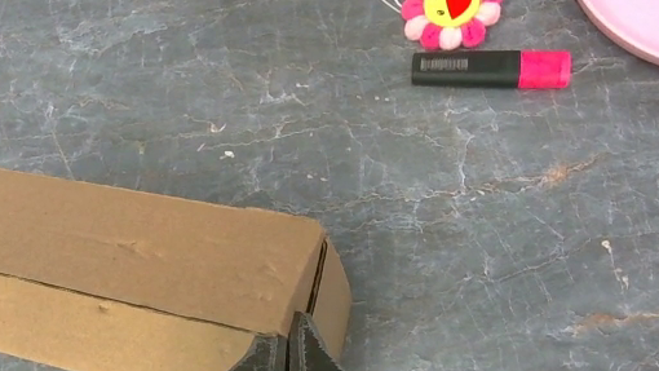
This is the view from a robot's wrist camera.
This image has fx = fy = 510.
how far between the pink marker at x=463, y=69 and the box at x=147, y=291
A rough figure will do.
about 28cm

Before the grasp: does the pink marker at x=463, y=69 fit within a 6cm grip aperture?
yes

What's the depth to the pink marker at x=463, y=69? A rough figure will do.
about 35cm

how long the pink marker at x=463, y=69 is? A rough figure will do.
about 10cm

